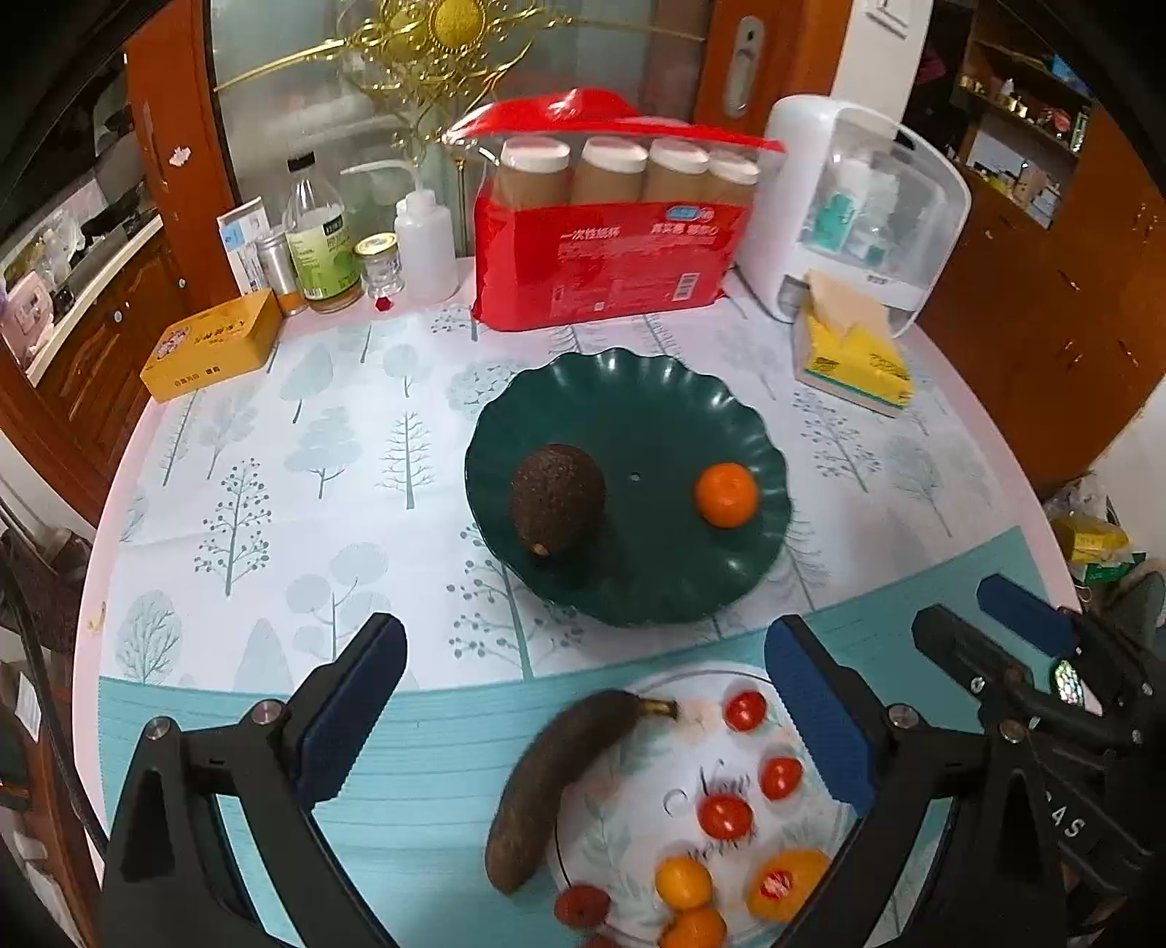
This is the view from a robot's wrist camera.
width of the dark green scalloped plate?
237 mm
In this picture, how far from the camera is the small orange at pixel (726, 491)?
297 mm
